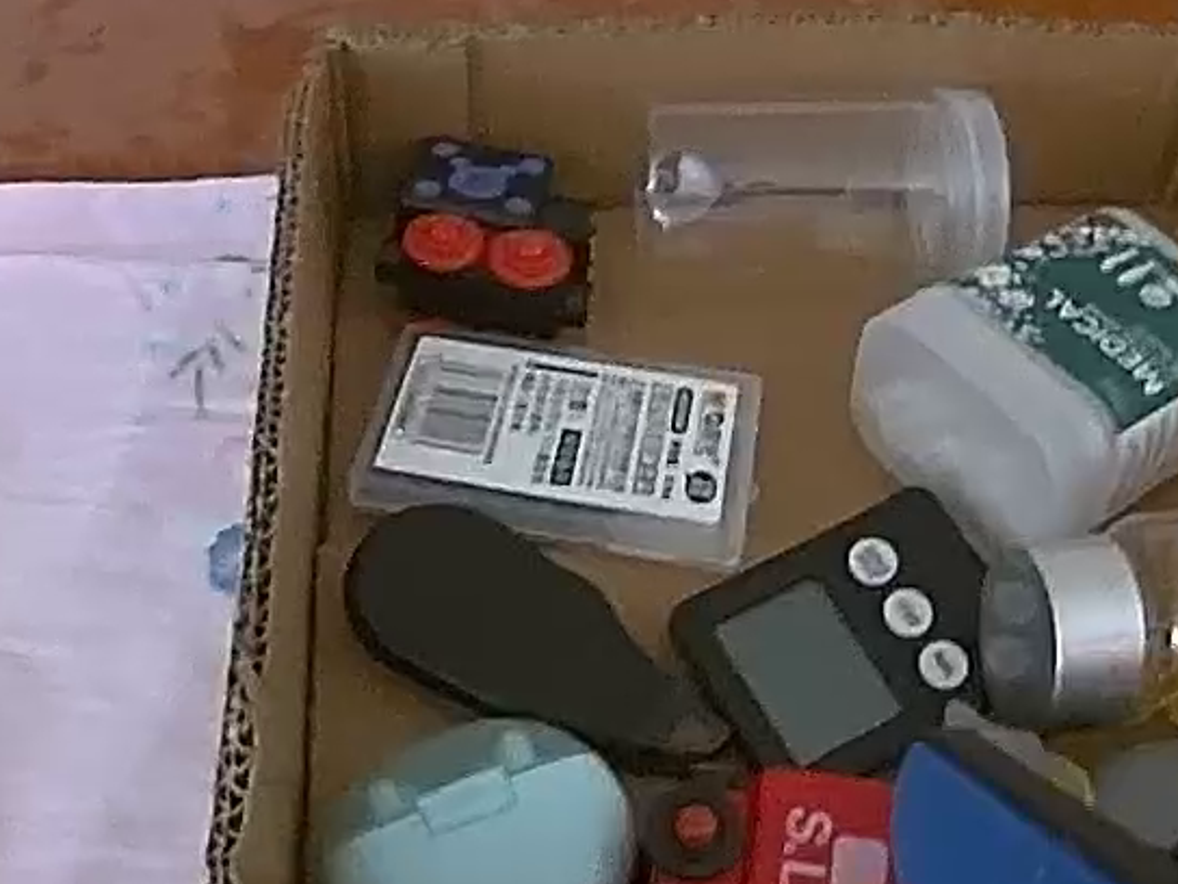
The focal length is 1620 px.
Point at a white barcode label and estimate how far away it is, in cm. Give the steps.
Location: (483, 417)
Edge pixels: (395, 400), (728, 454)
Apparent size = sqrt((728 - 395)^2 + (454 - 400)^2) = 337 px
Actual size ≈ 7.6 cm
Depth = focal length * actual size / apparent size = 1620 * 7.6 / 337 = 36.5 cm
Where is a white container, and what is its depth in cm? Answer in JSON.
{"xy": [1059, 378], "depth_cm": 32.0}
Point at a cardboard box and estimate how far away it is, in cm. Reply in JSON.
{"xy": [1168, 122], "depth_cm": 40.6}
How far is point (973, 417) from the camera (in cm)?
32.6
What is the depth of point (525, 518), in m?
0.348
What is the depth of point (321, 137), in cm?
38.3
